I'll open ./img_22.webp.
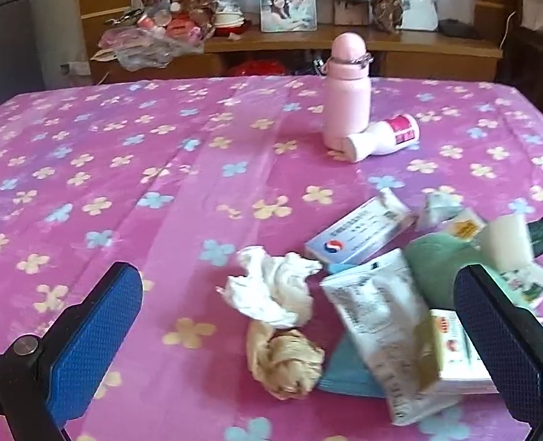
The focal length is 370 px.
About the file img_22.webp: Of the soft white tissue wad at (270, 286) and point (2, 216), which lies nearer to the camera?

The soft white tissue wad at (270, 286)

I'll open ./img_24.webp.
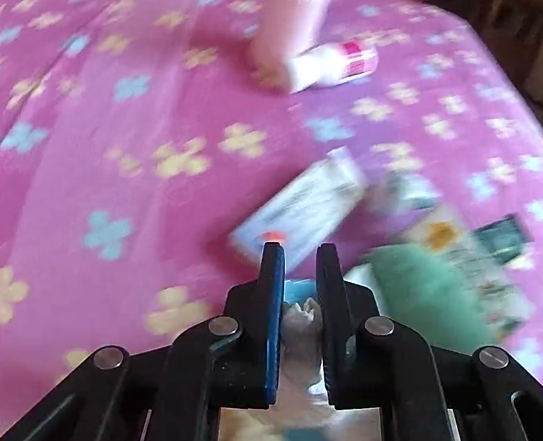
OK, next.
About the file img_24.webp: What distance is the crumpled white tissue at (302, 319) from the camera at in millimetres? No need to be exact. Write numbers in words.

Ninety-seven millimetres

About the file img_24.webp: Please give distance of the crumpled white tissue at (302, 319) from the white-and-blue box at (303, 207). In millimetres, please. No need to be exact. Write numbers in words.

One hundred ninety-one millimetres

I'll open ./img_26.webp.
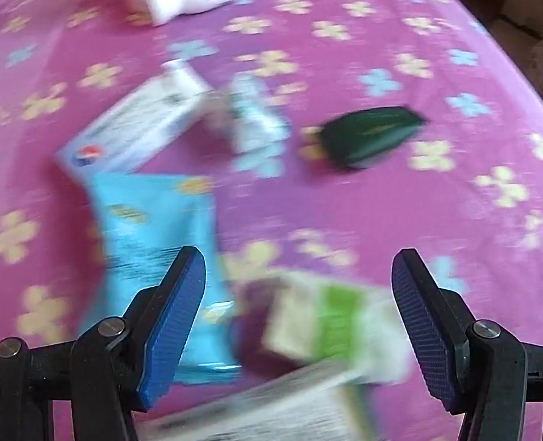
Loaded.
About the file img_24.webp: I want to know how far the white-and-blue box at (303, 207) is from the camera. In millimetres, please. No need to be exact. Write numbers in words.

Two hundred eighty-three millimetres

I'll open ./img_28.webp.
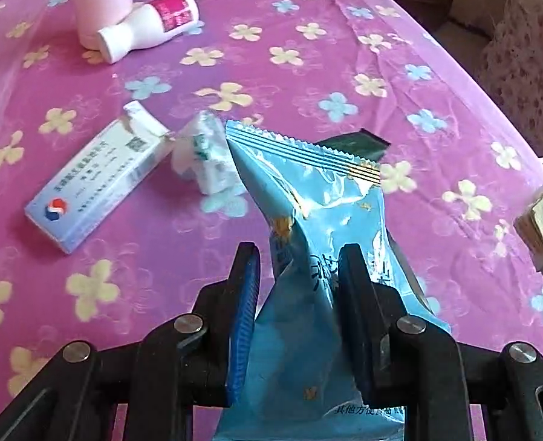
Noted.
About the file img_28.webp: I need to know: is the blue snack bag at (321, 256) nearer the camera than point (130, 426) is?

No

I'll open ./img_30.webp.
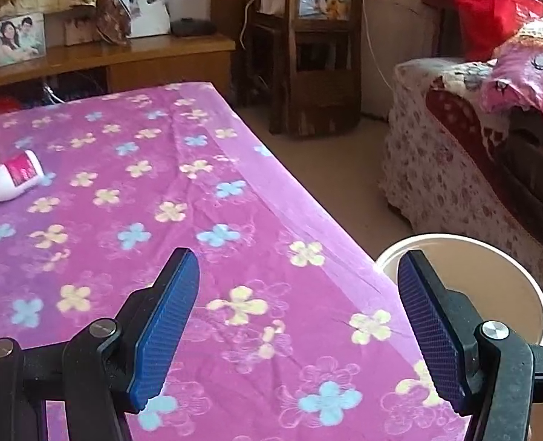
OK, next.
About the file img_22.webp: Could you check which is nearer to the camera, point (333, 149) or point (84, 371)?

Point (84, 371)

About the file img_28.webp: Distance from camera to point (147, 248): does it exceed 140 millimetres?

Yes

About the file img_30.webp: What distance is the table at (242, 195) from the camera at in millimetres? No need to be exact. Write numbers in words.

Four hundred sixty-seven millimetres

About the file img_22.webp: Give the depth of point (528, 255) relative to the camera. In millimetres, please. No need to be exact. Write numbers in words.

Two hundred twenty-nine millimetres

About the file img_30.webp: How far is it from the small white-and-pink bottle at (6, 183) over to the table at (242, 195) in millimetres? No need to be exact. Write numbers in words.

Three hundred twenty-five millimetres

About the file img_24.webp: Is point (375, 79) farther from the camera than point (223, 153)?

Yes

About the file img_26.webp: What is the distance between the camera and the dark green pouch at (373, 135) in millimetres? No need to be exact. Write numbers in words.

Two hundred fifty-three millimetres

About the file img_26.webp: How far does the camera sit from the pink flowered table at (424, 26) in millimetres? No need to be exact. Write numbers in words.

Three hundred ninety-four millimetres

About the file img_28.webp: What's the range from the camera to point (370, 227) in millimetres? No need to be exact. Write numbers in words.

One hundred forty millimetres

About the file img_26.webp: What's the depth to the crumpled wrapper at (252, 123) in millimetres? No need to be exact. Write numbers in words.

Two hundred forty-four millimetres

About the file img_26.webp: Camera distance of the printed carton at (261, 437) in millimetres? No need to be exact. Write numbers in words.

One hundred forty-five millimetres

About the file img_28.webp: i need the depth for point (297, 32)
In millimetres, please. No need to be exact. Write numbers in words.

Four hundred thirteen millimetres

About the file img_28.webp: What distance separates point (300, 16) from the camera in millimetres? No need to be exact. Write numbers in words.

Four hundred forty millimetres

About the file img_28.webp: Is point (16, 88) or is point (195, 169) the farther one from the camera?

Point (16, 88)

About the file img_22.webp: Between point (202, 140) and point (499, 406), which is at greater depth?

Point (202, 140)

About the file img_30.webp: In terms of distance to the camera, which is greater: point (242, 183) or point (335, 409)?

Point (242, 183)

